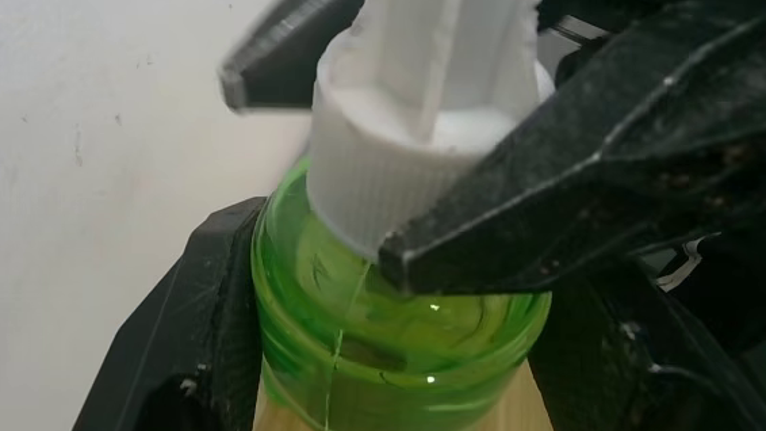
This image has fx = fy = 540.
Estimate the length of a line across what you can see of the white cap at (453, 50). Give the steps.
Actual size ≈ 2.3 cm
Edge pixels: (360, 12), (549, 90)
Size in the image = √((549 - 360)² + (90 - 12)²) = 204 px
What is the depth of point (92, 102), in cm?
32.7
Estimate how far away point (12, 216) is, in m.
0.286
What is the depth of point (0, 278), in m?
0.285
